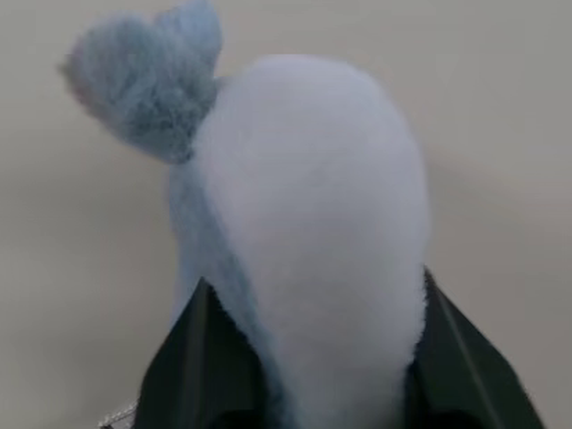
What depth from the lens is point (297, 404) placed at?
6.3 cm

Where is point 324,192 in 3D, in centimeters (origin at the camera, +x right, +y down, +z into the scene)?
(0.4, -0.3, 6.5)

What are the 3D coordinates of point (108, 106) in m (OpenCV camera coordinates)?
(-0.023, -0.014, 0.071)

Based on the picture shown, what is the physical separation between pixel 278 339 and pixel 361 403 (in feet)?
0.04

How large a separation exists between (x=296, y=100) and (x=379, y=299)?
2.6cm

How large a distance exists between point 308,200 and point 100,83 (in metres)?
0.03

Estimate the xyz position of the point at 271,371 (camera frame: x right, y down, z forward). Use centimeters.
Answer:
(-0.2, 1.8, 6.5)

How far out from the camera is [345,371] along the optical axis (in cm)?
6.3

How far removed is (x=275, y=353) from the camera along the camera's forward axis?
0.211 ft

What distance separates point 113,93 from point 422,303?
0.157ft

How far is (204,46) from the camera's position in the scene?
0.251 ft

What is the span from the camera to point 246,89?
0.237ft

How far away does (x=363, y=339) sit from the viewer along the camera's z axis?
63mm

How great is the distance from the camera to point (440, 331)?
6.8 cm

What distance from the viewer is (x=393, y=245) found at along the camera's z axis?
65 millimetres

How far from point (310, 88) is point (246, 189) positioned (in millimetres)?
16

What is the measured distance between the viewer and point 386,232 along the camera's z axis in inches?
2.56
